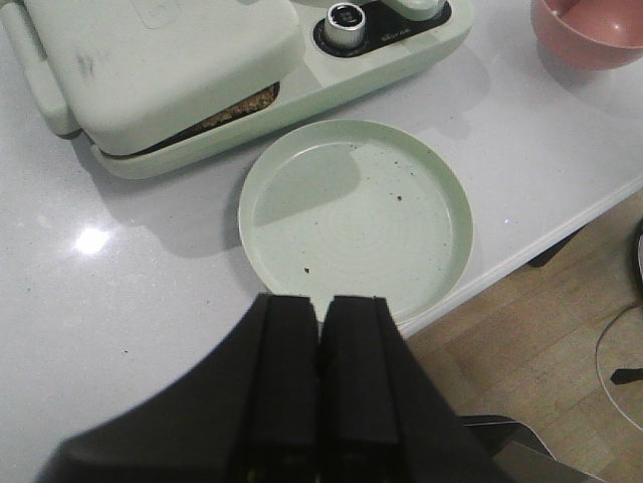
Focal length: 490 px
Weighing point <77, 70> against point <347, 105> for camera distance, the nearer is point <77, 70>.
The depth at point <270, 88> is 0.36 m.
Measured from the camera, point <502, 271> is 0.40 m away.
From point <502, 271> to point <144, 56> it is 0.31 m.
The estimated depth of point <144, 56> from the camera is 0.33 m.
In this image, the depth of point <604, 72> is roughly 0.51 m.
